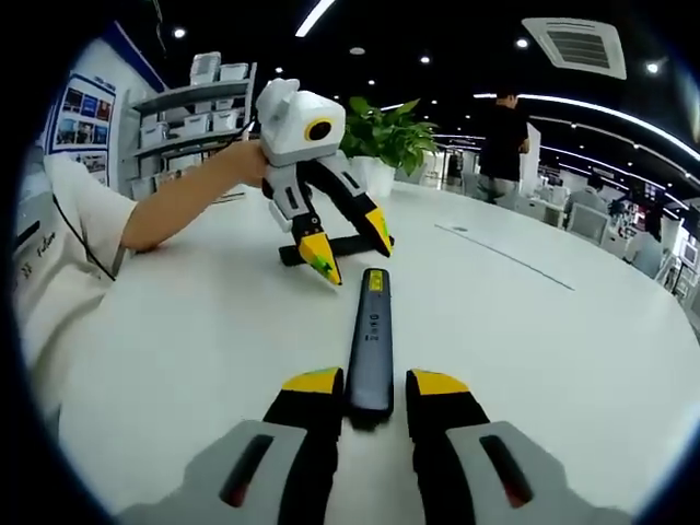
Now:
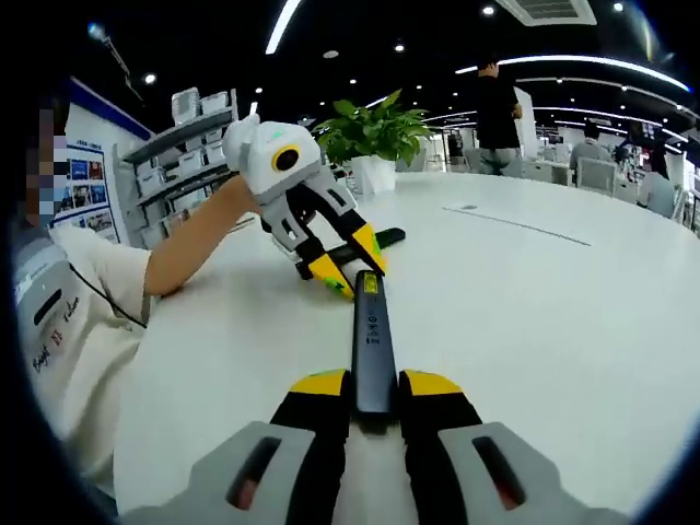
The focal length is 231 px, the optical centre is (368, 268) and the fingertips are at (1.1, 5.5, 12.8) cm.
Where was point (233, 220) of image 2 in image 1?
[226, 187]
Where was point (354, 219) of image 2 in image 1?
[366, 203]
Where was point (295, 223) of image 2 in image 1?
[299, 194]
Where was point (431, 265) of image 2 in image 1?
[418, 277]
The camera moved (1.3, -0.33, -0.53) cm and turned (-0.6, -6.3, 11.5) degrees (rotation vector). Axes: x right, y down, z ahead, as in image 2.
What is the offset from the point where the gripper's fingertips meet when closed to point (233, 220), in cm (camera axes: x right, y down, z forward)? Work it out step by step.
Match in image 1: (226, 187)
Lens distortion: too large to triangulate
Estimated depth ≈ 26.9 cm
Right of the camera ≈ -18.3 cm
Down from the camera ≈ -6.5 cm
Offset = (right, down, depth) - fingertips = (-18.3, -6.5, 26.9) - (1.1, 5.5, 12.8) = (-19.4, -12.0, 14.1) cm
Would closing now pinch that exact spot? no
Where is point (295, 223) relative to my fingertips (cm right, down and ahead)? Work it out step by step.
Match in image 1: (299, 194)
Lens distortion: too large to triangulate
Estimated depth ≈ 21.1 cm
Right of the camera ≈ -7.0 cm
Down from the camera ≈ -4.3 cm
Offset = (right, down, depth) - fingertips = (-7.0, -4.3, 21.1) - (1.1, 5.5, 12.8) = (-8.1, -9.8, 8.3) cm
Would closing now pinch that exact spot? no
